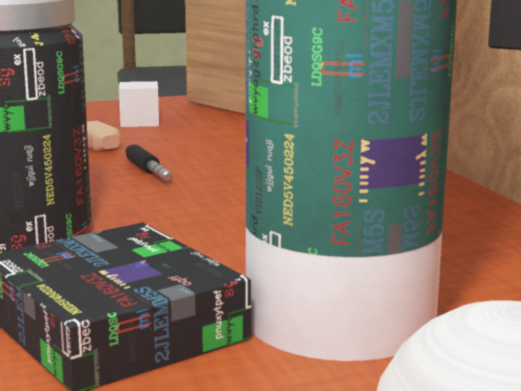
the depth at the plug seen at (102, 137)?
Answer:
627 millimeters.
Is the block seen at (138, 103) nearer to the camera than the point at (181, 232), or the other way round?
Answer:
The point at (181, 232).
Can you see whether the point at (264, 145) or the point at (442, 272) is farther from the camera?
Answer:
The point at (442, 272).
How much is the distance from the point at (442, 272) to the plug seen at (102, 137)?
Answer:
284 millimeters.
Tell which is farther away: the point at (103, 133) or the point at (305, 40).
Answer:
The point at (103, 133).
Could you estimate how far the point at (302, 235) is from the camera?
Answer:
333 millimeters.
